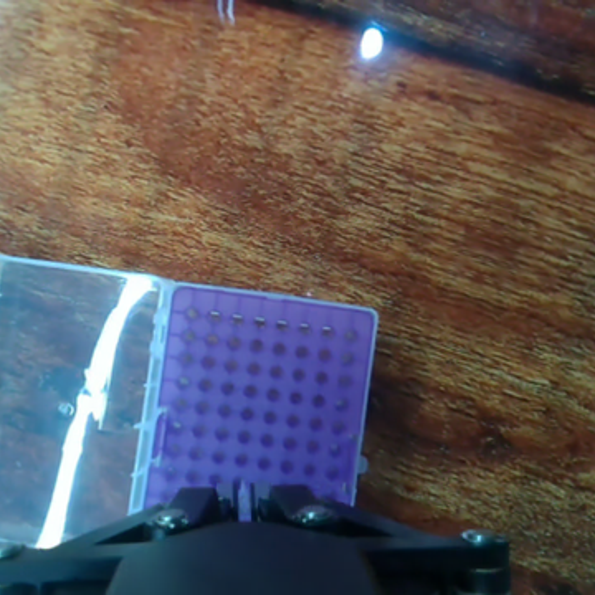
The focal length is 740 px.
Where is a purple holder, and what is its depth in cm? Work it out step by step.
Location: (268, 354)
Edge pixels: (158, 394), (364, 419)
Size in pixels = sqrt((364 - 158)^2 + (419 - 394)^2) = 208 px
Real size: about 8.0 cm
Depth = focal length * real size / size in pixels = 740 * 8.0 / 208 = 28.5 cm
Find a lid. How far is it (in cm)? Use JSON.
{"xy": [43, 410], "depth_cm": 33.3}
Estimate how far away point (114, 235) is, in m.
0.336
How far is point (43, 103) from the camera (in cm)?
33.6
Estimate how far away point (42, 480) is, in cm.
33.3
